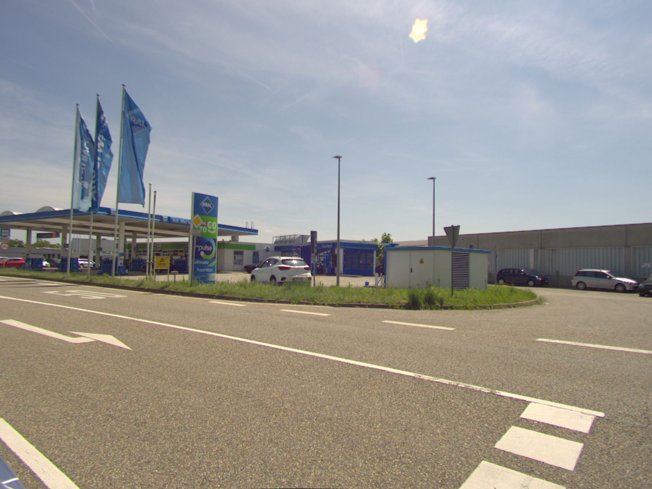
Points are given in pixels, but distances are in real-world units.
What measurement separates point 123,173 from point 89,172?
424 centimetres

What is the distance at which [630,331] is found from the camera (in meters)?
9.29

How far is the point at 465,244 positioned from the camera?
1640 inches

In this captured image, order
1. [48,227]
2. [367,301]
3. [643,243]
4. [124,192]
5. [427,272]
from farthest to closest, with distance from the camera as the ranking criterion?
[48,227] → [643,243] → [124,192] → [427,272] → [367,301]

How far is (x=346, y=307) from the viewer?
1215 centimetres

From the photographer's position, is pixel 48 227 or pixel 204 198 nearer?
pixel 204 198

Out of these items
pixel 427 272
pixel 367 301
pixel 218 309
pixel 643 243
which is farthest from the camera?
pixel 643 243

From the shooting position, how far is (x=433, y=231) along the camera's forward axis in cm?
2323

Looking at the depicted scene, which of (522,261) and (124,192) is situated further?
(522,261)

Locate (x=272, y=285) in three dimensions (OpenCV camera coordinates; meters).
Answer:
(-2.16, 1.61, 16.21)

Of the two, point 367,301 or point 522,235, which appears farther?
point 522,235

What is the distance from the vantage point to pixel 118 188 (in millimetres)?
20162

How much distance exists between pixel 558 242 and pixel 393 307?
2791 centimetres

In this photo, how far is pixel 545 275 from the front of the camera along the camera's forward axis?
3529 cm

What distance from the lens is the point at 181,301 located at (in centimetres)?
1321

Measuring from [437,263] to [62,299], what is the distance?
45.1 ft

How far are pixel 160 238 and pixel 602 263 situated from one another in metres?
51.2

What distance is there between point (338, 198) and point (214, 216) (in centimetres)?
581

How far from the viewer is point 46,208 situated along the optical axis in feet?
120

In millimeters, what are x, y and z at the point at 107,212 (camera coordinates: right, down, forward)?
(-18470, -2597, 33231)

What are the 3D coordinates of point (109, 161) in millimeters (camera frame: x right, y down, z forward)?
(-11941, -4454, 21620)

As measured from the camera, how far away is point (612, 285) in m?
28.9

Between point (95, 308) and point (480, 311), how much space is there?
441 inches
